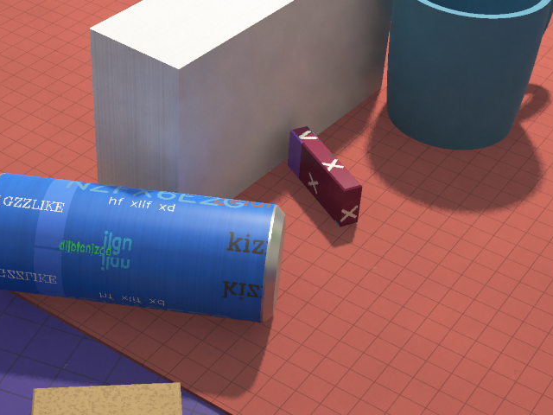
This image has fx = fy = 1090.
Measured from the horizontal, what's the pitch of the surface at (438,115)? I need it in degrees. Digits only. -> 84
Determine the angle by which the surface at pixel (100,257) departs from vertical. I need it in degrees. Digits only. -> 28
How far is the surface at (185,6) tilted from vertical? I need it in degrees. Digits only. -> 90
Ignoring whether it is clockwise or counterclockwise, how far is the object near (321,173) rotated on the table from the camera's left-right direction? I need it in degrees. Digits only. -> 63
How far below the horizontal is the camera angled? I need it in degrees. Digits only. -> 38
